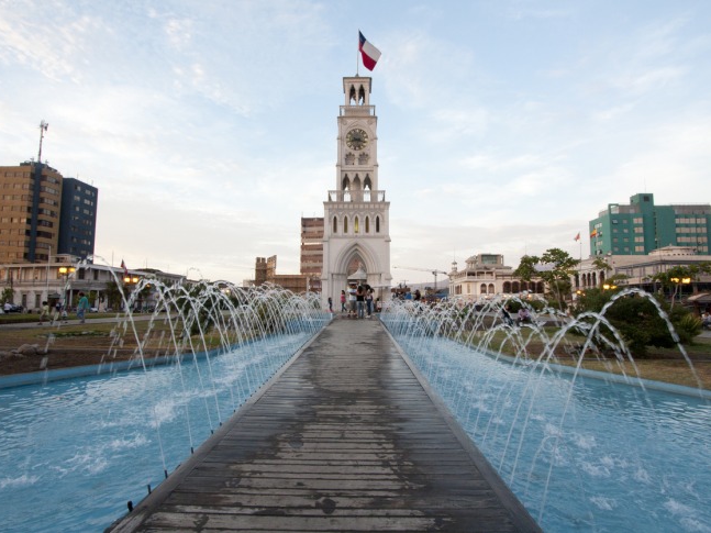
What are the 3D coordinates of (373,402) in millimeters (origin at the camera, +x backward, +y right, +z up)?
(-8113, 339, -2642)

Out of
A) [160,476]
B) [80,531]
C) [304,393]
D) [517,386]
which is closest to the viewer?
[80,531]

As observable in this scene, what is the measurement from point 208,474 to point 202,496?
51cm

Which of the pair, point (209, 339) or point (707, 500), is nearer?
point (707, 500)

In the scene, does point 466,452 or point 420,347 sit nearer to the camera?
point 466,452

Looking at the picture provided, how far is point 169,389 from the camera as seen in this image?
12829 millimetres

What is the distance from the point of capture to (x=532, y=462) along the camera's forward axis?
292 inches

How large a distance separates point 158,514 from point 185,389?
374 inches

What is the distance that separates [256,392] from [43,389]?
825cm

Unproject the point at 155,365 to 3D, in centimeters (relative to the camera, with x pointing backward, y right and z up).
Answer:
(-1667, -802, -396)

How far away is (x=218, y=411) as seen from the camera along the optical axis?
402 inches

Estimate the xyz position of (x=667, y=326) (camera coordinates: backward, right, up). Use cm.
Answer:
(-1643, 1217, -236)

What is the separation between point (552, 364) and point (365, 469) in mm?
13418

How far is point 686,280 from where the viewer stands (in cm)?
4348

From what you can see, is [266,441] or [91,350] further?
[91,350]

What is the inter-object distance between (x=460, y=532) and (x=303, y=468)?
2.04 meters

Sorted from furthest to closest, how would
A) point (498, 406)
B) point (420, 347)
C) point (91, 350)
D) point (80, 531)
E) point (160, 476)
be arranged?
point (420, 347) > point (91, 350) > point (498, 406) > point (160, 476) > point (80, 531)

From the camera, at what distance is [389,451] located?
5.66 meters

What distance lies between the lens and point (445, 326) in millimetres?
30877

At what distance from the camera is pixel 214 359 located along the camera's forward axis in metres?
18.4

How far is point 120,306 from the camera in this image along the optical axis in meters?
66.1

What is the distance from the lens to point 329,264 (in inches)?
1971

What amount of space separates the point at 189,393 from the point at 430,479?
30.9 ft
